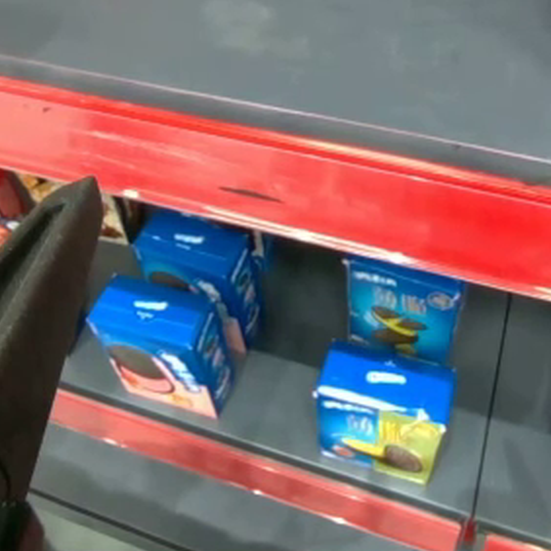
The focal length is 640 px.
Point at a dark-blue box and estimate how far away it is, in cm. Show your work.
Pixel: (383, 393)
Endpoints: (315, 392), (447, 428)
Size in the image = √((447 − 315)² + (428 − 392)²) = 137 px
Physical size ≈ 10.4 cm
Distance from the camera = focal length × physical size ÷ size in the image = 640 × 10.4 ÷ 137 = 48.6 cm
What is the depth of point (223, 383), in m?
0.59
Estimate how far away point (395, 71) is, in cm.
27.4
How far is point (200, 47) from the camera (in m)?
0.29
